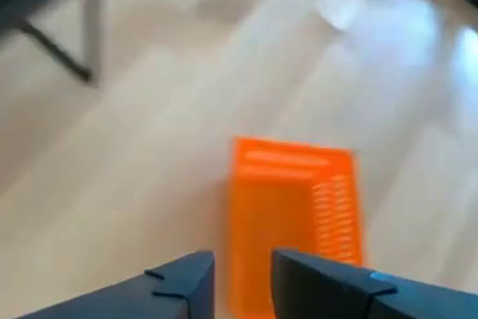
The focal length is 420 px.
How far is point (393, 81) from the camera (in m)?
0.517
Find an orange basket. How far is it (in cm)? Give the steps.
Position in the image: (294, 206)
Edge pixels: (231, 233), (360, 233)
Span in the image = 360 − 231 = 129 px
Actual span ≈ 12.0 cm
Depth = focal length × actual span / span in the image = 420 × 12.0 / 129 = 39.1 cm
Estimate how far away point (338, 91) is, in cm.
48.7
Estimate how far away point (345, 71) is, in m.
0.499
